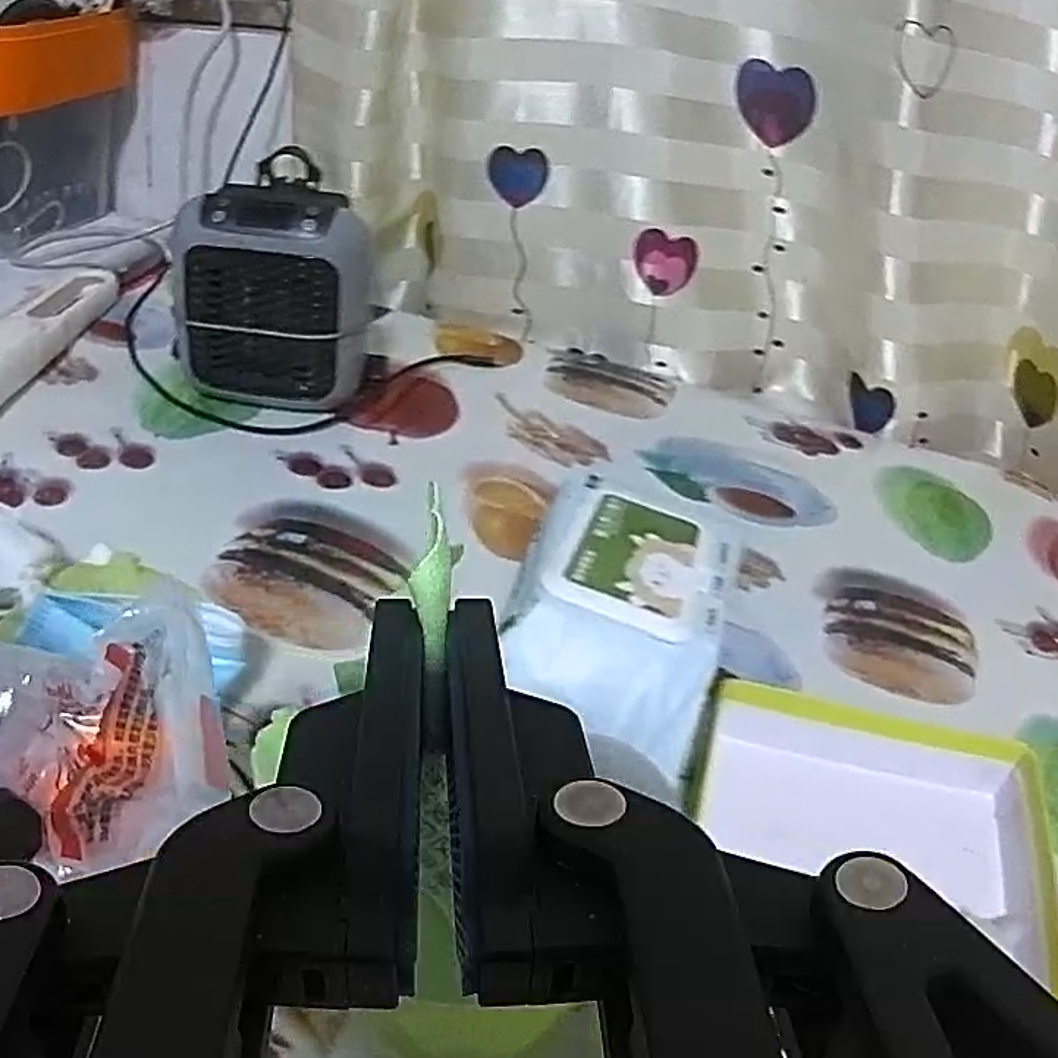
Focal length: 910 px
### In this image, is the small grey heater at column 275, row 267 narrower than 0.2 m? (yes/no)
yes

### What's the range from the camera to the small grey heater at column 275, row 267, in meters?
0.499 m

